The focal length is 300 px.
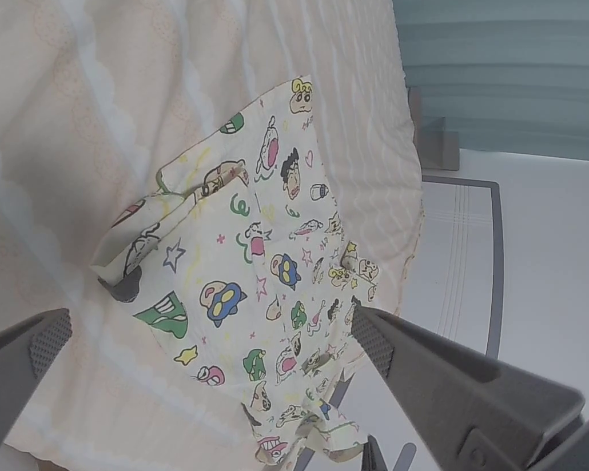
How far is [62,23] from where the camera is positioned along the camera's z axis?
9.3 cm

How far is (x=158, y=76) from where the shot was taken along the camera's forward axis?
0.513 feet

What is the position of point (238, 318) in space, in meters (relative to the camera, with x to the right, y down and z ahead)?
(-0.052, 0.082, 0.289)

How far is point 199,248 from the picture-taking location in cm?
21.1

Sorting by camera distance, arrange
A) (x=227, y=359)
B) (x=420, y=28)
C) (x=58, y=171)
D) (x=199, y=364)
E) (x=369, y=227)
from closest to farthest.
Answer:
(x=58, y=171)
(x=199, y=364)
(x=227, y=359)
(x=369, y=227)
(x=420, y=28)

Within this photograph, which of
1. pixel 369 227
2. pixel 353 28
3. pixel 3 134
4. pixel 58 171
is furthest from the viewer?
pixel 369 227

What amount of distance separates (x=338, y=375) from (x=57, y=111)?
95.2 centimetres

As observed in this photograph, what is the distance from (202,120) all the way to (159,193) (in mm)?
66

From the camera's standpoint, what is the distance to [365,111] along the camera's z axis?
0.603 m

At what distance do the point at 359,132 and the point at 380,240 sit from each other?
0.882 feet

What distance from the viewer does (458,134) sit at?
162.1 cm

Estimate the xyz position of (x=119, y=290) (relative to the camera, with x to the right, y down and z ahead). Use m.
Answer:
(-0.093, 0.034, 0.145)

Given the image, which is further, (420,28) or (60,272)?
(420,28)

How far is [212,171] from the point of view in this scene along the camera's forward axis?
21.9 cm

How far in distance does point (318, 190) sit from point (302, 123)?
0.101 meters

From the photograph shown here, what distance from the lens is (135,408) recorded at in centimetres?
20.6

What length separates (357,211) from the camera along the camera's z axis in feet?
1.964

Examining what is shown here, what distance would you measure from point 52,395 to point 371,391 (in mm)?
948

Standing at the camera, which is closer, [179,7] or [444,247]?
[179,7]

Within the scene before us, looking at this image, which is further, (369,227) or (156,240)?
(369,227)

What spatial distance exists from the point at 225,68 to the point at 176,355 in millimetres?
236

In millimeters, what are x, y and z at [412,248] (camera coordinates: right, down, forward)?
(378, 51, 968)

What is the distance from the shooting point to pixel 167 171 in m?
0.184
